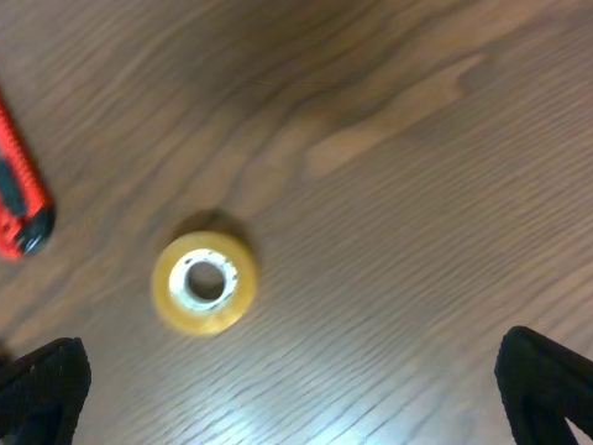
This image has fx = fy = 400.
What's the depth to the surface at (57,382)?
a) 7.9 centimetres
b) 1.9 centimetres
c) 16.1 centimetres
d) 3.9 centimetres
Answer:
a
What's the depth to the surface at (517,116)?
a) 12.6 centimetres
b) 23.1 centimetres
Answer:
b
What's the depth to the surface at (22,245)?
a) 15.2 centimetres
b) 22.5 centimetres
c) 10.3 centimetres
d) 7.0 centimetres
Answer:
b
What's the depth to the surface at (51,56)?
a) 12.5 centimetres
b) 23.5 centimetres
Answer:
b
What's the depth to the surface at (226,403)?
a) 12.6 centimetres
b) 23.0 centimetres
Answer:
b
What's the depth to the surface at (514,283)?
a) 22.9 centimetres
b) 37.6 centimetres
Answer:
a
